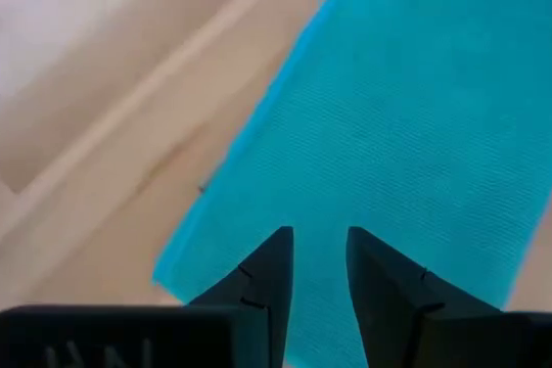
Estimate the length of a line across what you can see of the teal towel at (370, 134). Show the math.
Physical size ≈ 14.1 cm
Edges: (276, 80), (534, 230)
Apparent size = √((534 − 276)² + (230 − 80)²) = 298 px
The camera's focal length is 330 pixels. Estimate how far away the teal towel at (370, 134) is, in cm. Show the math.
Distance = focal length × physical size / apparent size = 330 × 14.1 / 298 = 15.6 cm
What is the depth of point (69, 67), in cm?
18.2
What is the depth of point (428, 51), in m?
0.17
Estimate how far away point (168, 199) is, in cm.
16.2
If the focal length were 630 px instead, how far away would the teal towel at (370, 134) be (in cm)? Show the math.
Distance = focal length × physical size / apparent size = 630 × 14.1 / 298 = 29.8 cm
